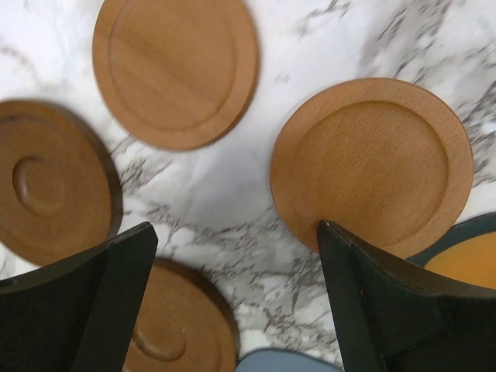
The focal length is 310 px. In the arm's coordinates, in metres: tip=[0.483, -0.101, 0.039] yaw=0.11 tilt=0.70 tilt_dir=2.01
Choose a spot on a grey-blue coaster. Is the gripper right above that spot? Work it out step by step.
Grey-blue coaster: at (267, 359)
Going straight down, the gripper lands at: (247, 215)
Offset right in the image ≈ 0.012 m
Offset up in the image ≈ -0.095 m
Image right, in the arm's axes = (cos(yaw), sin(yaw)) = (cos(0.11), sin(0.11)) = (0.994, 0.110)
Image up, in the arm's axes = (-sin(yaw), cos(yaw)) = (-0.110, 0.994)
Move = offset right × image right + offset up × image up = 0.012 × (0.994, 0.110) + (-0.095) × (-0.110, 0.994) = (0.022, -0.093) m
New position = tip + move = (0.483, -0.101) + (0.022, -0.093) = (0.505, -0.194) m
Length of the move = √(0.022² + (-0.093)²) = 0.096 m
Lined up (within 0.02 m)? 0.096 ≥ 0.02, so no
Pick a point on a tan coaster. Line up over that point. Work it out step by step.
Tan coaster: at (373, 158)
Going straight down, the gripper lands at: (247, 215)
Offset right in the image ≈ 0.062 m
Offset up in the image ≈ 0.033 m
Image right, in the arm's axes = (cos(yaw), sin(yaw)) = (cos(0.11), sin(0.11)) = (0.994, 0.110)
Image up, in the arm's axes = (-sin(yaw), cos(yaw)) = (-0.110, 0.994)
Move = offset right × image right + offset up × image up = 0.062 × (0.994, 0.110) + 0.033 × (-0.110, 0.994) = (0.058, 0.040) m
New position = tip + move = (0.483, -0.101) + (0.058, 0.040) = (0.541, -0.061) m
Length of the move = √(0.058² + 0.040²) = 0.070 m
Lined up already (within 0.02 m)? 0.070 ≥ 0.02, so no
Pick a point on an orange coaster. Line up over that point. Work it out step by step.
Orange coaster: at (176, 62)
Going straight down, the gripper lands at: (247, 215)
Offset right in the image ≈ -0.034 m
Offset up in the image ≈ 0.079 m
Image right, in the arm's axes = (cos(yaw), sin(yaw)) = (cos(0.11), sin(0.11)) = (0.994, 0.110)
Image up, in the arm's axes = (-sin(yaw), cos(yaw)) = (-0.110, 0.994)
Move = offset right × image right + offset up × image up = -0.034 × (0.994, 0.110) + 0.079 × (-0.110, 0.994) = (-0.042, 0.075) m
New position = tip + move = (0.483, -0.101) + (-0.042, 0.075) = (0.441, -0.026) m
Length of the move = √((-0.042)² + 0.075²) = 0.086 m
Lined up already (within 0.02 m)? 0.086 ≥ 0.02, so no
